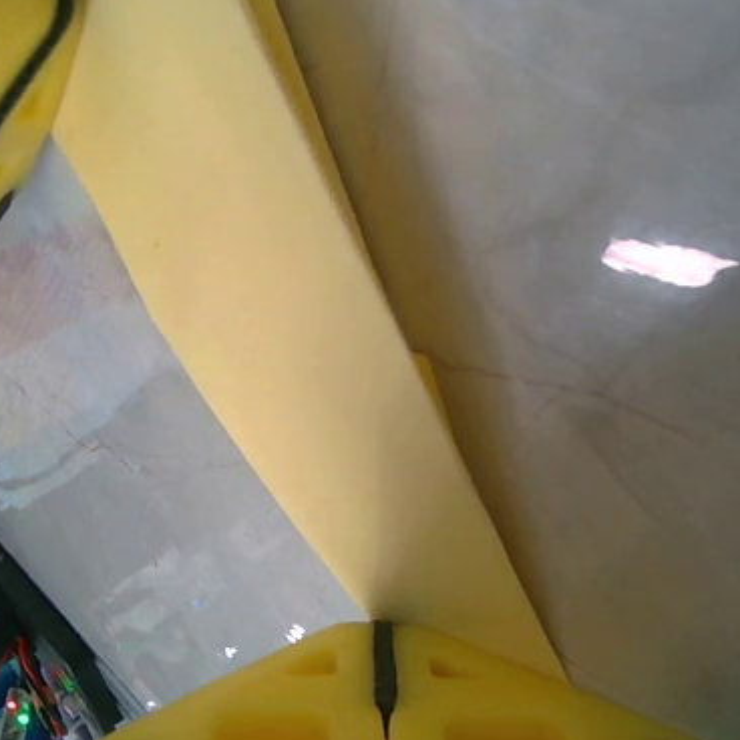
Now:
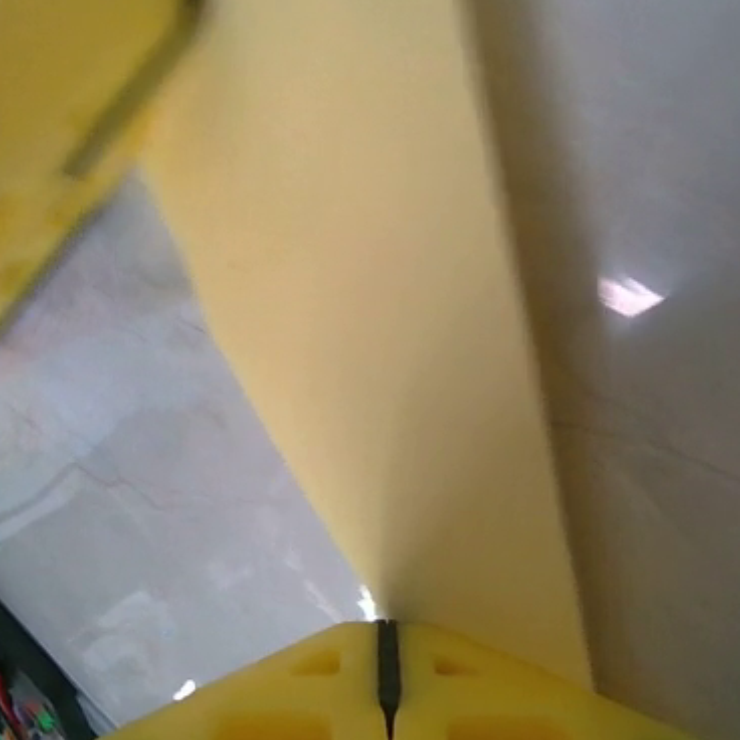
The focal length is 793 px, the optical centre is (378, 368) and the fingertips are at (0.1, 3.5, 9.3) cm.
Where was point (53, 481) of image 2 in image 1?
[65, 453]
